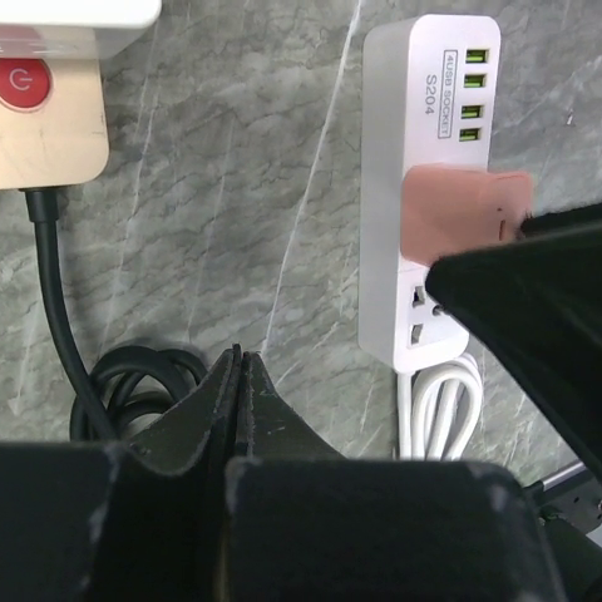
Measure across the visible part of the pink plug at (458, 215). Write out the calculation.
Real span ≈ 4.7 cm
Opposite edges: (402, 213), (522, 219)
Apparent span = √((522 - 402)² + (219 - 213)²) = 120 px
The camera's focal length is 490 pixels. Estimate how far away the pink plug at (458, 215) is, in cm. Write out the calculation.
Depth = focal length × real span / apparent span = 490 × 4.7 / 120 = 19.2 cm
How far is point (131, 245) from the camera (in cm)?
19.9
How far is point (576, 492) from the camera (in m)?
0.408
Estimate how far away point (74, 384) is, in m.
0.186
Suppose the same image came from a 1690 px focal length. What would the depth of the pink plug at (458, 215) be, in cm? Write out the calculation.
Depth = focal length × real span / apparent span = 1690 × 4.7 / 120 = 66.2 cm
